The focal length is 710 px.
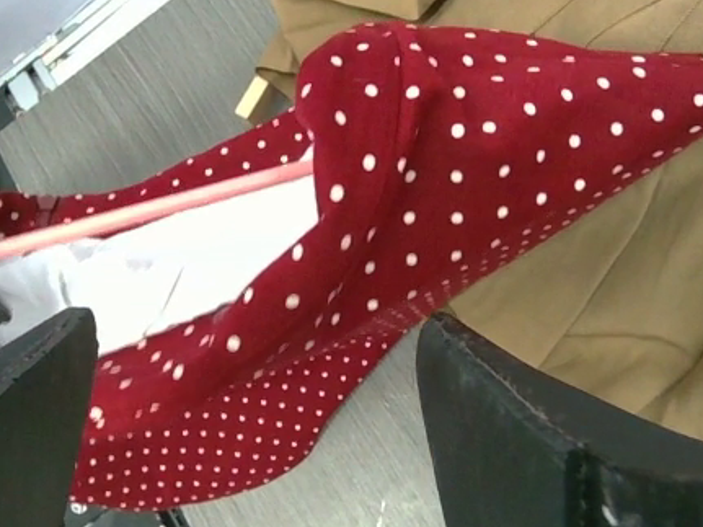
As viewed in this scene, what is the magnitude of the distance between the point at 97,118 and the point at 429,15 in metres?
0.287

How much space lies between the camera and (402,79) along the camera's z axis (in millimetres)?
160

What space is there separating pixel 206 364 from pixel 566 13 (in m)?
0.258

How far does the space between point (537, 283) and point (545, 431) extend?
13.51 inches

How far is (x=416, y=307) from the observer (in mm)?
194

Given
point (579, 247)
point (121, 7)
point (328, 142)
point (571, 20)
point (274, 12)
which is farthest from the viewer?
point (121, 7)

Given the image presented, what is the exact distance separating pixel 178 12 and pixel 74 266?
429 mm

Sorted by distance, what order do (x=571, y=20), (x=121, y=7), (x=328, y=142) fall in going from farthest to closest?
(x=121, y=7) > (x=571, y=20) > (x=328, y=142)

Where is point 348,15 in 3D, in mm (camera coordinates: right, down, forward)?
(-3, -167, 471)

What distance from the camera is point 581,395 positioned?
0.334ft

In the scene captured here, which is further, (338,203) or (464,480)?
(338,203)

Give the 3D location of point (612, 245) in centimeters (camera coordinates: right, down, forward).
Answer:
(13.2, -1.0, 37.8)

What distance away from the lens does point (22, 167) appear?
56.2 cm

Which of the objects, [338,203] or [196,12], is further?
[196,12]

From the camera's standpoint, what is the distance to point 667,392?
0.397 metres

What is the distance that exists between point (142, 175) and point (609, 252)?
340 mm

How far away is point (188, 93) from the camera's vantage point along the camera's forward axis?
54.3 cm

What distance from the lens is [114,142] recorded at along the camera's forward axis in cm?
54.9

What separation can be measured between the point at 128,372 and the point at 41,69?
51.8 centimetres

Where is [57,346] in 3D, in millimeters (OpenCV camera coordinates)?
(-51, 14, 117)

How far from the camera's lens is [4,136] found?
0.571 meters

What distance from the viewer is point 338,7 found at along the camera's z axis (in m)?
0.473

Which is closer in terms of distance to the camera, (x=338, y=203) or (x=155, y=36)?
(x=338, y=203)
